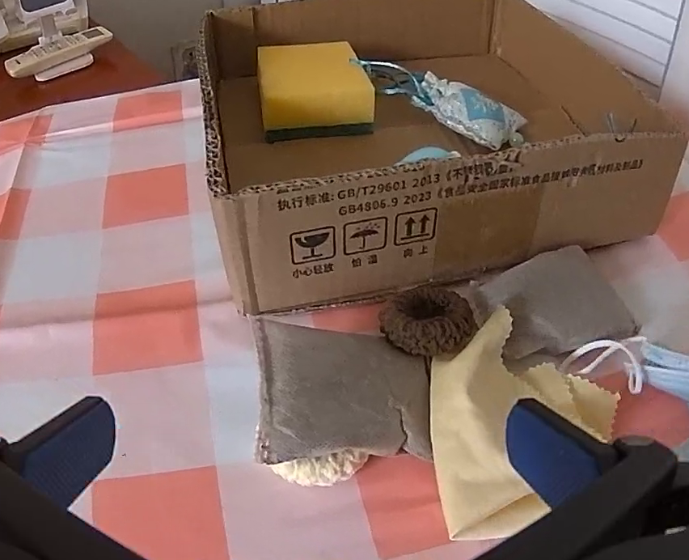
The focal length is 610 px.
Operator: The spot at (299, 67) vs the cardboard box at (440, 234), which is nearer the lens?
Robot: the cardboard box at (440, 234)
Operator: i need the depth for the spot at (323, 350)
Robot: roughly 24.4 cm
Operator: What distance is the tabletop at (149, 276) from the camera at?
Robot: roughly 31.3 cm
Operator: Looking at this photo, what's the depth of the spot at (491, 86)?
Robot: roughly 43.9 cm
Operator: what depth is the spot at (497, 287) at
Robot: roughly 28.7 cm
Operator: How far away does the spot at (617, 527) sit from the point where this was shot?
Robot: roughly 6.9 cm
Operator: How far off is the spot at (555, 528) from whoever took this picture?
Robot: roughly 7.0 cm
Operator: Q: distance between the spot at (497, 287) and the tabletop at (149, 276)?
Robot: roughly 18.1 cm
